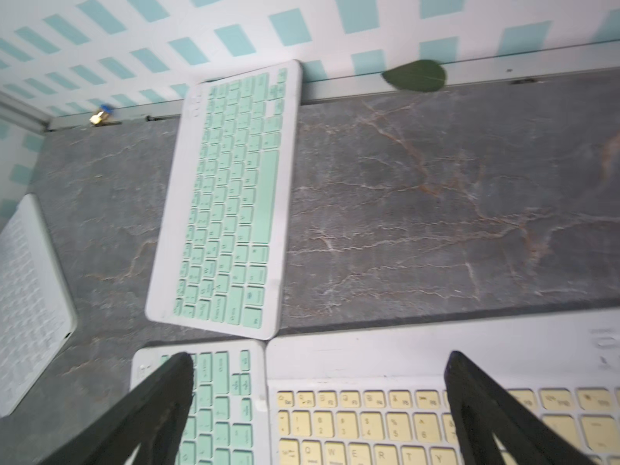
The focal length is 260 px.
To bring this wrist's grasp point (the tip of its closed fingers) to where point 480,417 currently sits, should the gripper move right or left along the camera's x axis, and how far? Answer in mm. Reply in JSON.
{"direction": "right", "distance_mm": 46}

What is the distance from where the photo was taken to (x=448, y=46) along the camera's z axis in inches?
8.53

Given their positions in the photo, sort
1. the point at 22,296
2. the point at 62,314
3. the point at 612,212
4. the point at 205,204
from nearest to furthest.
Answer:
the point at 612,212 → the point at 205,204 → the point at 62,314 → the point at 22,296

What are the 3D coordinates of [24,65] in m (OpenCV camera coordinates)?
(-0.385, -0.210, 0.359)

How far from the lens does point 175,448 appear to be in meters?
0.089

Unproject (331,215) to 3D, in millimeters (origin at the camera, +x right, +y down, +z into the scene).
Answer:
(18, -14, 220)

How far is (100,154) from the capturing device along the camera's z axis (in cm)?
37.0

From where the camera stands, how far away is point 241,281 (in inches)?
9.30

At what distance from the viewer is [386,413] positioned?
175 millimetres

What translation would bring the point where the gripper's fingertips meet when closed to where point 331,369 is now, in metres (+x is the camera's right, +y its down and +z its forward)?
(0.012, 0.045, 0.096)

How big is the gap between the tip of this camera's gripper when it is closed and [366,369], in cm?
10.3

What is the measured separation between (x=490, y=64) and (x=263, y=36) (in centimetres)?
20.3

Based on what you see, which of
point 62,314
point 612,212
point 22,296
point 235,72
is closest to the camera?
point 612,212

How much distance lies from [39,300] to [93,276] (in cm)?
9.7

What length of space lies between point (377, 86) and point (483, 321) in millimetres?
203

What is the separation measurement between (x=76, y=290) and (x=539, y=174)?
48.0 cm

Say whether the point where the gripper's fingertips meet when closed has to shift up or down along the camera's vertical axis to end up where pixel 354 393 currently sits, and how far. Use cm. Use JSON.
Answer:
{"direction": "down", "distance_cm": 5.7}

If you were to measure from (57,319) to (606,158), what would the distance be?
1.761 ft

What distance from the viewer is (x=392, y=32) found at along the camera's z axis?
8.48 inches

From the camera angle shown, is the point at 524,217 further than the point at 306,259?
No

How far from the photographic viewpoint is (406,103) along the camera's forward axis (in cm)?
21.2

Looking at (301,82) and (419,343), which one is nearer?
(419,343)

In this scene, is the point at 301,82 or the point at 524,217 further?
the point at 301,82

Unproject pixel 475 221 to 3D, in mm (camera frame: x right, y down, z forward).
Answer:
(116, -7, 177)

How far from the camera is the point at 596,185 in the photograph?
0.508 feet

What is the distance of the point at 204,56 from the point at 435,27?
234 millimetres

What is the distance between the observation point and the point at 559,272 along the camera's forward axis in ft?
0.507
